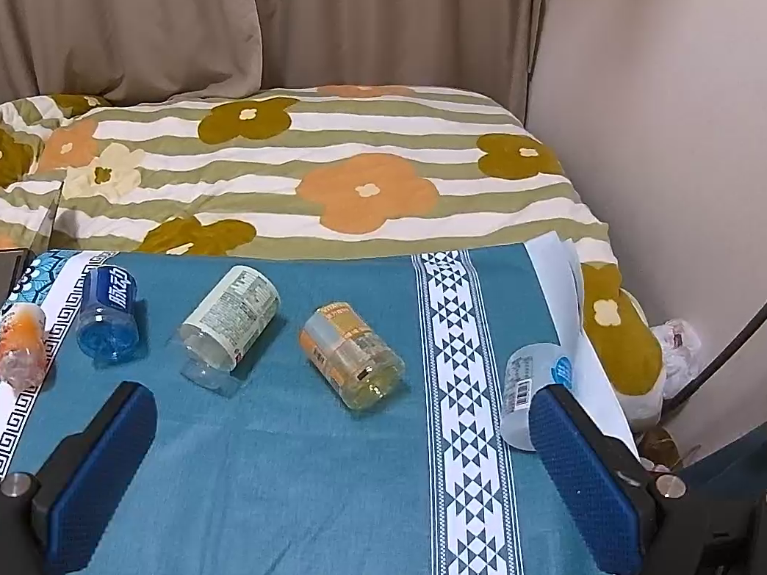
**Question:** If a divider were set up midway between the white label at (241,305) and the blue label at (110,286), which compartment would the white label at (241,305) end up in, from the camera's view: left or right?
**Answer:** Right

**Question:** If the blue label at (110,286) should be pushed away from the white label at (241,305), do the fingers go on its right or left side in the camera image?
**Answer:** Right

